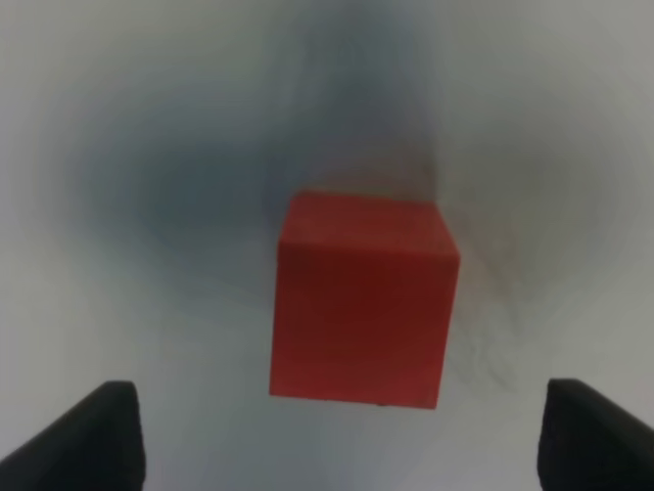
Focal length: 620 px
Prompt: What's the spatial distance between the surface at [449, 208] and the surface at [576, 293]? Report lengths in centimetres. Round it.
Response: approx 6 cm

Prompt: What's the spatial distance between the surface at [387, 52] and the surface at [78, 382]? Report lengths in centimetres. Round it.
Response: approx 17 cm

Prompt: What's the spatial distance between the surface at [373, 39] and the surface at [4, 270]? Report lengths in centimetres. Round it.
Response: approx 16 cm

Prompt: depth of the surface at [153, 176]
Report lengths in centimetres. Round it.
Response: 22 cm, roughly.

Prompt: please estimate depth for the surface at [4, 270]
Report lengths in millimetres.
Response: Somewhere near 231 mm.

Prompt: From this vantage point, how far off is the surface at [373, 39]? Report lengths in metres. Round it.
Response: 0.19 m, roughly.

